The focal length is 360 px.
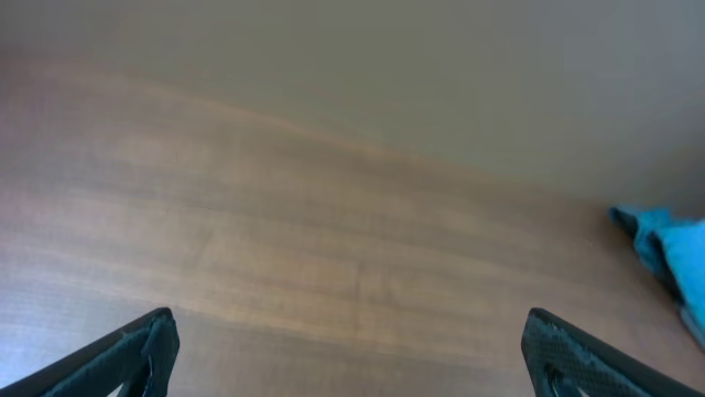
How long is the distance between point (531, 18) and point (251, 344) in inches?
20.91

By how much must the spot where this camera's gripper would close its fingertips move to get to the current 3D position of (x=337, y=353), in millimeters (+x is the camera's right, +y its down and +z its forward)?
(-13, 102, 219)

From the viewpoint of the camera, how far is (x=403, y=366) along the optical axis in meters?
0.32

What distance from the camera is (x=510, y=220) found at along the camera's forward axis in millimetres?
569

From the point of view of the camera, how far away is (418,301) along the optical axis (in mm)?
387

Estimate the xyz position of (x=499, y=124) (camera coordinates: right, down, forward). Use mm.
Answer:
(243, -125, 595)

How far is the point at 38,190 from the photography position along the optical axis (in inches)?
13.69

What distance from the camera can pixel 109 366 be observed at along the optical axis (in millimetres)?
69

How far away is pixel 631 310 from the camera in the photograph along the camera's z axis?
1.599 feet

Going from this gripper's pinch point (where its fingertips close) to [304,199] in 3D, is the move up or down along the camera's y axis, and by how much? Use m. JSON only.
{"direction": "up", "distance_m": 0.034}

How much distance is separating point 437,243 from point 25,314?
1.351ft

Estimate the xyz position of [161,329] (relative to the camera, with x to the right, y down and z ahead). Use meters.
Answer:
(-0.047, 0.032, 0.087)

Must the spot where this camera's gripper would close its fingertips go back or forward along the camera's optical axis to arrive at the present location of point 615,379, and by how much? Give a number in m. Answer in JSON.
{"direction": "back", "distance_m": 0.032}

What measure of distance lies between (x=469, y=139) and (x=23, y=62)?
26.71 inches

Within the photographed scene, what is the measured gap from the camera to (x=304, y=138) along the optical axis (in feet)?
1.86

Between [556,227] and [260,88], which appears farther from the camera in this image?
[556,227]

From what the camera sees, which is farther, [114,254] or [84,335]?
[114,254]

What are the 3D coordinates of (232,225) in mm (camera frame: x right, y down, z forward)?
(-132, 29, 389)

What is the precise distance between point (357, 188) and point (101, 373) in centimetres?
44.8

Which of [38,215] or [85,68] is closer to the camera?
[38,215]

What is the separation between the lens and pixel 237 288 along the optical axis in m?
0.33

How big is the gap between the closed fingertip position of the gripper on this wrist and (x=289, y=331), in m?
0.24

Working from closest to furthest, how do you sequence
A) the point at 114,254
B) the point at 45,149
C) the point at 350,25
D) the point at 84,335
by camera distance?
the point at 84,335
the point at 114,254
the point at 45,149
the point at 350,25

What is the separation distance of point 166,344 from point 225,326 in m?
0.23

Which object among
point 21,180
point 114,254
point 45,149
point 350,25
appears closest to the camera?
point 114,254

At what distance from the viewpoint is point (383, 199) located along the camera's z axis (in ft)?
1.67

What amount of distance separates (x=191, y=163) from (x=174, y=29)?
21.3 cm
